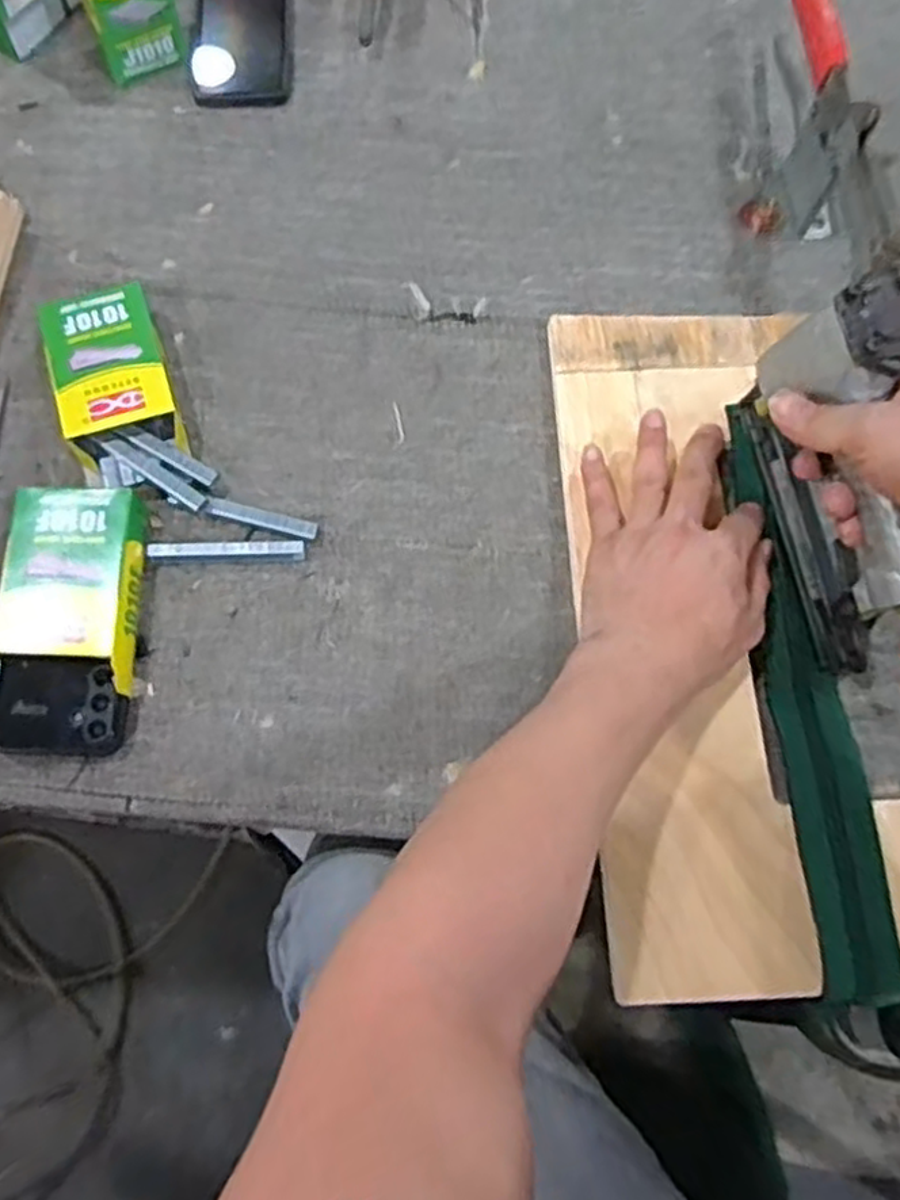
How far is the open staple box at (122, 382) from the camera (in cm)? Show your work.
Opposite edges: (45, 303), (97, 483)
Real size ≈ 12.9 cm
Size in the image = √((97 − 45)² + (483 − 303)²) = 187 px
Focal length ≈ 890 px
Distance from the camera = focal length × real size ÷ size in the image = 890 × 12.9 ÷ 187 = 61.4 cm
